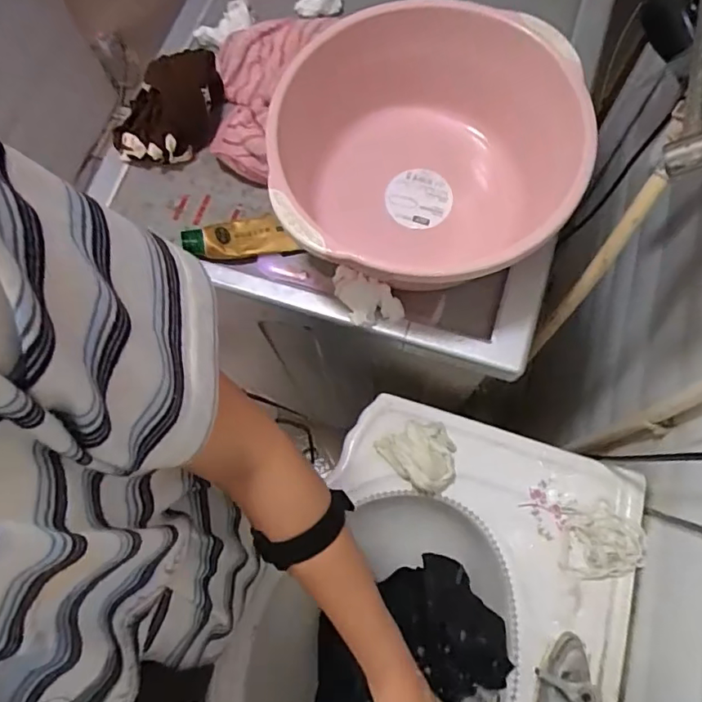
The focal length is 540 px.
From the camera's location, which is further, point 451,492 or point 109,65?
point 109,65

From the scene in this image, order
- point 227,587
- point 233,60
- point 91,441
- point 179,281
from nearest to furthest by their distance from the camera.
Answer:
point 91,441 → point 179,281 → point 227,587 → point 233,60

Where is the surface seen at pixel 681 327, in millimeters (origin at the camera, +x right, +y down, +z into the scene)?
(439, -32, 716)

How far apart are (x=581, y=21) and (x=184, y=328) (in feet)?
2.381

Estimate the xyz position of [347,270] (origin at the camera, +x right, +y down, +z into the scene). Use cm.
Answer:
(-0.4, -8.9, 58.5)

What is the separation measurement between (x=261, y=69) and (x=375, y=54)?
0.516 feet

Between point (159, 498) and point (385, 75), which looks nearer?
point (159, 498)

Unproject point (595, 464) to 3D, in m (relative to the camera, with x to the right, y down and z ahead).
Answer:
(0.304, 0.141, 0.672)

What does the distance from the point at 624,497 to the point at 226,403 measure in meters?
0.541

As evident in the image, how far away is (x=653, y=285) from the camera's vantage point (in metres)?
0.853

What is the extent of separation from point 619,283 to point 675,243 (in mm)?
158

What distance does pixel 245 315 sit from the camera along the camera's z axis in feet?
2.261

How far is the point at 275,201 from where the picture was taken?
0.501 metres

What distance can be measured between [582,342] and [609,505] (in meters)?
0.466

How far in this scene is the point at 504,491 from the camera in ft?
2.186

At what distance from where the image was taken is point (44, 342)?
0.202 metres

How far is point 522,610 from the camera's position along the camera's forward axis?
2.080 feet

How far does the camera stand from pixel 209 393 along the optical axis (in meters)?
0.304

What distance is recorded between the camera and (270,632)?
642mm

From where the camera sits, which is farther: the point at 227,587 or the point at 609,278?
the point at 609,278

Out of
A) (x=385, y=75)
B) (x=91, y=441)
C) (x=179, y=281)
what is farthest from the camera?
(x=385, y=75)

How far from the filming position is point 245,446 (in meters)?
0.343

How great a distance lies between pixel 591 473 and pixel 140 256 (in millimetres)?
602
